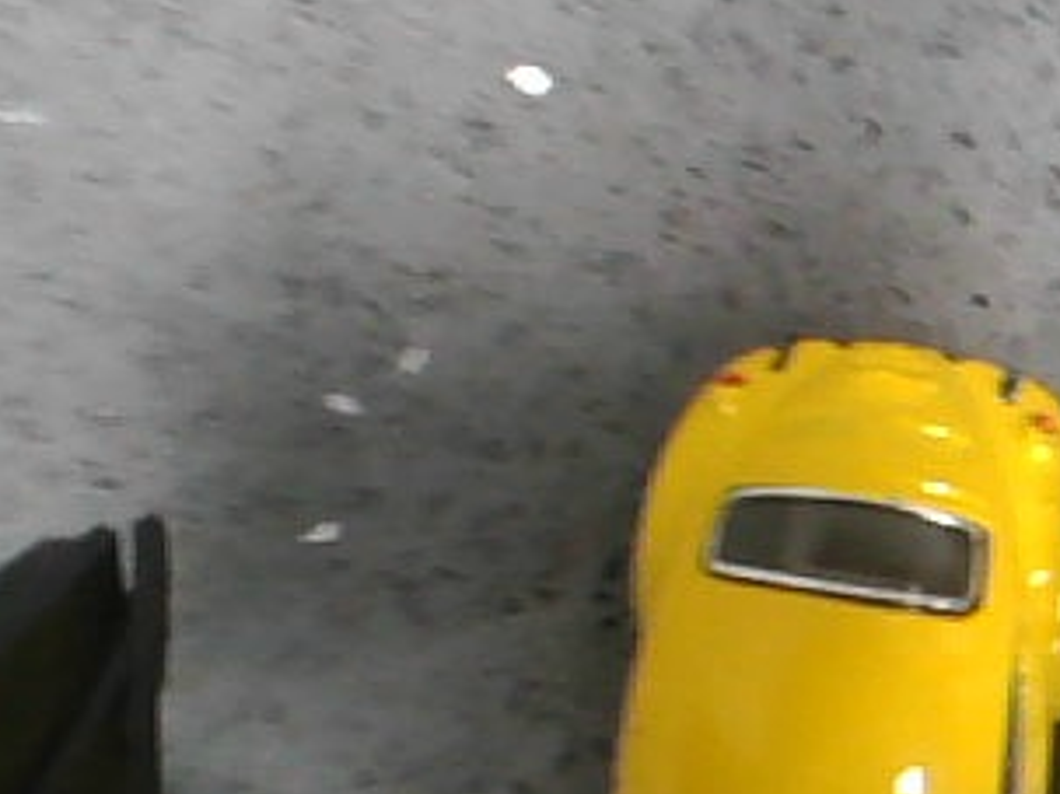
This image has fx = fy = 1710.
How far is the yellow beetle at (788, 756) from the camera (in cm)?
16.0
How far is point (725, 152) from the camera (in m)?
0.20
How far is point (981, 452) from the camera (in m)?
0.17
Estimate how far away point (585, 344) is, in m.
0.20
